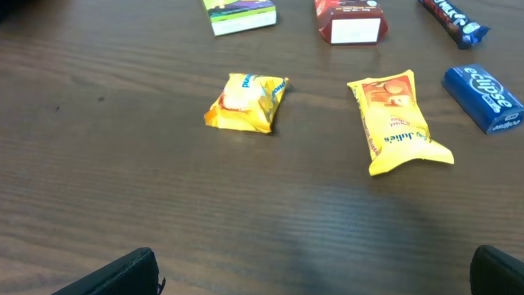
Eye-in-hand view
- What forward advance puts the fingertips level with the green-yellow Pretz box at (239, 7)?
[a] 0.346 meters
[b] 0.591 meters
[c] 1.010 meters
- [a] 0.346 meters
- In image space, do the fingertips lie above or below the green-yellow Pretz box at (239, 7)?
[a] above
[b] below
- [b] below
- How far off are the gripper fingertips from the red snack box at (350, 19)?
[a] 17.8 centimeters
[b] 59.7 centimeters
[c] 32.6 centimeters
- [c] 32.6 centimeters
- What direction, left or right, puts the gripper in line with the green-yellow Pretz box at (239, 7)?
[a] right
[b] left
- [b] left
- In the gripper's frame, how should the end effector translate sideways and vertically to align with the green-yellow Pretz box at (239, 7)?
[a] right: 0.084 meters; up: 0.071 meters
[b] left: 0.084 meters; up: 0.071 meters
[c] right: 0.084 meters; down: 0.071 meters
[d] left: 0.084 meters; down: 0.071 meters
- [b] left: 0.084 meters; up: 0.071 meters
